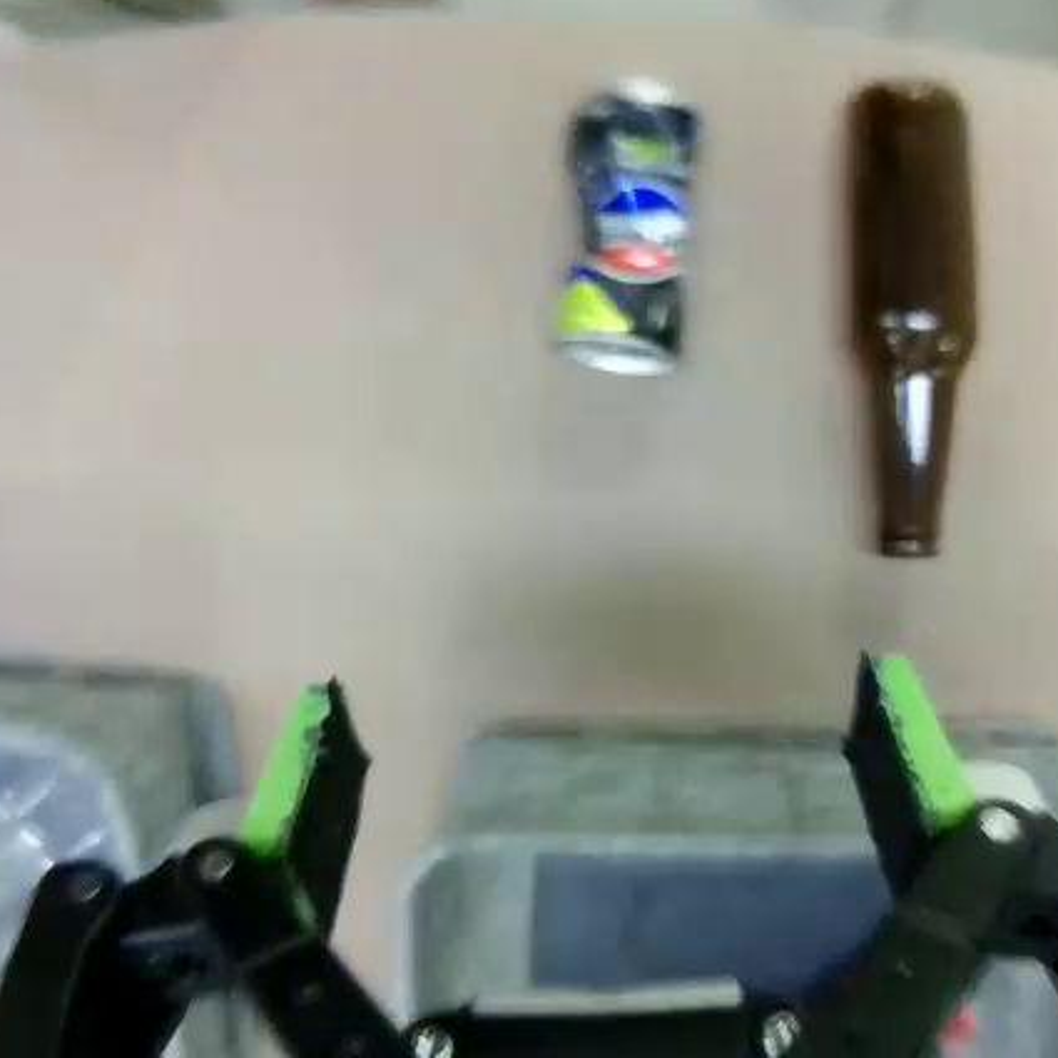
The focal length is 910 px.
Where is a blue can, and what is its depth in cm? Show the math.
Location: (628, 235)
Endpoints: (578, 222), (690, 230)
Span in pixels = √((690 - 578)² + (230 - 222)²) = 112 px
Real span ≈ 4.3 cm
Distance = focal length × real span / span in pixels = 910 × 4.3 / 112 = 34.9 cm
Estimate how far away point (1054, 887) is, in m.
0.089
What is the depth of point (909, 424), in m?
0.334
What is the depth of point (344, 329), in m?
0.377
